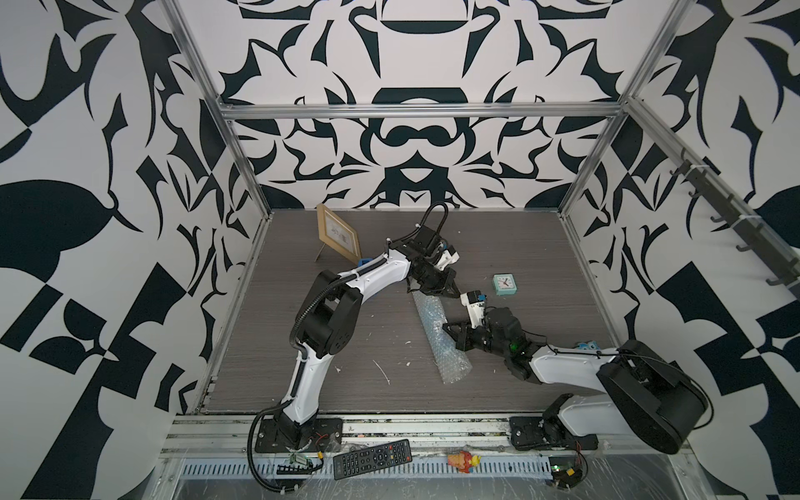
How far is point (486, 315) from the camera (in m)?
0.715
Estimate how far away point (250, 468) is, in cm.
69.4
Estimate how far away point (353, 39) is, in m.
0.804
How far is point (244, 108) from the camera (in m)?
0.936
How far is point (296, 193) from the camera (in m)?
1.202
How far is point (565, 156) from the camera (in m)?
1.091
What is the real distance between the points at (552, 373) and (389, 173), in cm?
80.2
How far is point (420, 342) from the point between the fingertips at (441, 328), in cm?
8.2
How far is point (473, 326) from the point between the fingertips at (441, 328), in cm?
11.2
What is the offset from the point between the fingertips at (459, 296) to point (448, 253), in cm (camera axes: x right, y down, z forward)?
-3.4, -12.3, -1.7
